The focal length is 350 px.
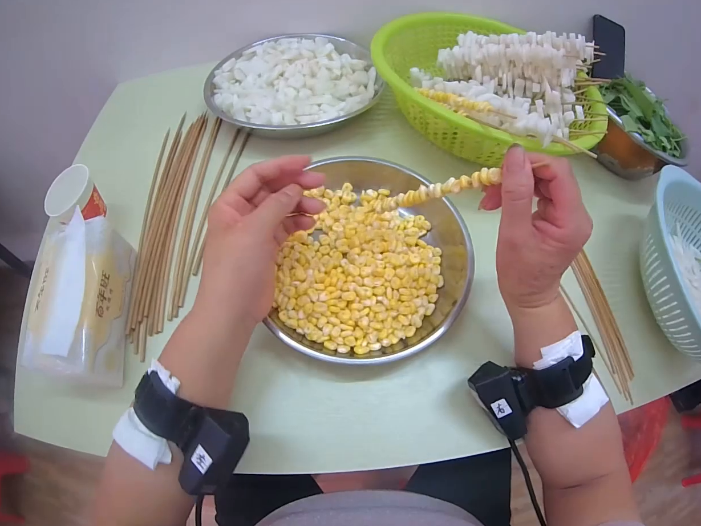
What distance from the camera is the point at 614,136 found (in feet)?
1.32

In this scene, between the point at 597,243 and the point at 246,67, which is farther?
the point at 246,67

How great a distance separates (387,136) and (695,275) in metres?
0.49

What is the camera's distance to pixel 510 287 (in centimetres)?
23.0

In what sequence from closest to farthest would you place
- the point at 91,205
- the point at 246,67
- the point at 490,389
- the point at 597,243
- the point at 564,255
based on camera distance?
the point at 564,255 < the point at 490,389 < the point at 91,205 < the point at 597,243 < the point at 246,67

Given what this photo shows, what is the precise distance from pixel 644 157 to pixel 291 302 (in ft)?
1.86

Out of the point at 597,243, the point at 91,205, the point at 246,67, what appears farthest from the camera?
the point at 246,67

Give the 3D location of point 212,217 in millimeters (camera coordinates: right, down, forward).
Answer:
(-99, -34, 239)

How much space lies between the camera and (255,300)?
0.780 feet

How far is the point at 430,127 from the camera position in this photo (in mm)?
375

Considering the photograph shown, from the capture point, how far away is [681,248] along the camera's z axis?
0.34 metres

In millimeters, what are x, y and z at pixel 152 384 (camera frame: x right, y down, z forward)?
(-138, 79, 201)

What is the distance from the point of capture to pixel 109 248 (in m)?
0.27

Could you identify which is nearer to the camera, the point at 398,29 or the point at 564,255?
the point at 564,255

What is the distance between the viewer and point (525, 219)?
0.652 feet

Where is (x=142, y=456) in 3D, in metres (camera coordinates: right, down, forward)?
(-0.147, 0.126, 0.181)

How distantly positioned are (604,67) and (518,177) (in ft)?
1.62

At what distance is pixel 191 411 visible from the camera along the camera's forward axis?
205mm

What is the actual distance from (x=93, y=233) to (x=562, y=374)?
410 millimetres

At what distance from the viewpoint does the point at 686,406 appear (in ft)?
2.99

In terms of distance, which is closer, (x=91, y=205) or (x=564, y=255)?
(x=564, y=255)

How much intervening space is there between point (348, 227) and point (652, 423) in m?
1.28

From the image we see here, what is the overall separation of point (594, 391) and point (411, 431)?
0.16 m
